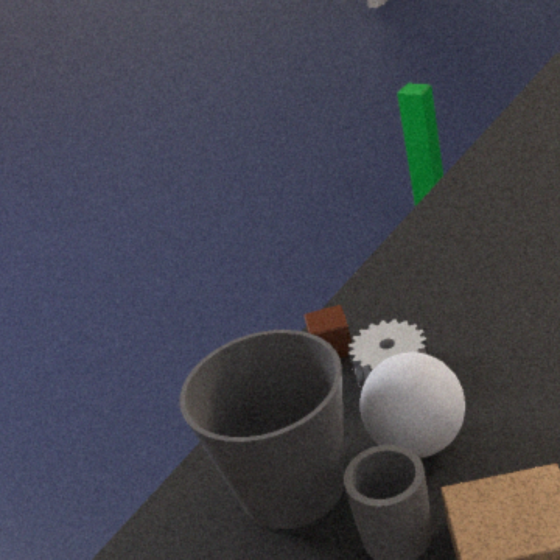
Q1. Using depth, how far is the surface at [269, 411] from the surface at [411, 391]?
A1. 9.7 cm

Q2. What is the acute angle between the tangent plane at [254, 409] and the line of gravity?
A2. 10°

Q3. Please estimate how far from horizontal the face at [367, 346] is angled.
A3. 0°

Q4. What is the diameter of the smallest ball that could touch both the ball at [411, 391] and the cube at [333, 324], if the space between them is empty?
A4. 7.0 cm

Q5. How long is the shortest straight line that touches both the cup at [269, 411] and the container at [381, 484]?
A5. 1.5 cm

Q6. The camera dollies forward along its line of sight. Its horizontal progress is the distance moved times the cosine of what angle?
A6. 33°

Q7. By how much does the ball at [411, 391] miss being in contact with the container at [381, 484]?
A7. 1.9 cm

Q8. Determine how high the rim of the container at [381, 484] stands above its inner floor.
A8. 4.6 cm

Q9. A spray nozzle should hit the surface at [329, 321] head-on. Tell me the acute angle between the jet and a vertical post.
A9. 1°

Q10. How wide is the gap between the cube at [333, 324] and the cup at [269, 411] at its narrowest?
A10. 7.5 cm

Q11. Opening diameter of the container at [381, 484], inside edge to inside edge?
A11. 3.4 cm

